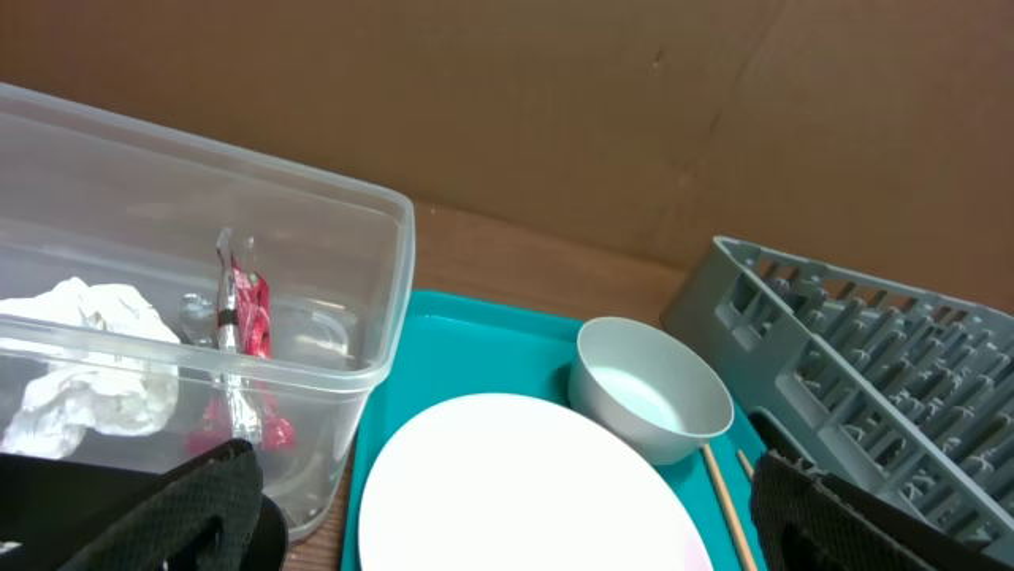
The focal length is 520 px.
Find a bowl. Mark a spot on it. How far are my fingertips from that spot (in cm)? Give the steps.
Where the fingertips would meet: at (503, 469), depth: about 9.5 cm
Bowl: at (645, 387), depth: about 41.2 cm
Ahead = object depth - fingertip depth = 41.2 - 9.5 = 31.7 cm
Right of the fingertips: about 11.1 cm
Down from the fingertips: about 4.7 cm
Total distance = sqrt(ahead^2 + right^2 + down^2) = sqrt(31.7^2 + 11.1^2 + 4.7^2) = 33.9 cm
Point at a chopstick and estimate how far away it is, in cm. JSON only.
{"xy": [740, 544], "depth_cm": 31.4}
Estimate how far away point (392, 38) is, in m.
0.51
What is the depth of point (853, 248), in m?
0.70
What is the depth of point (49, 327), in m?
0.16
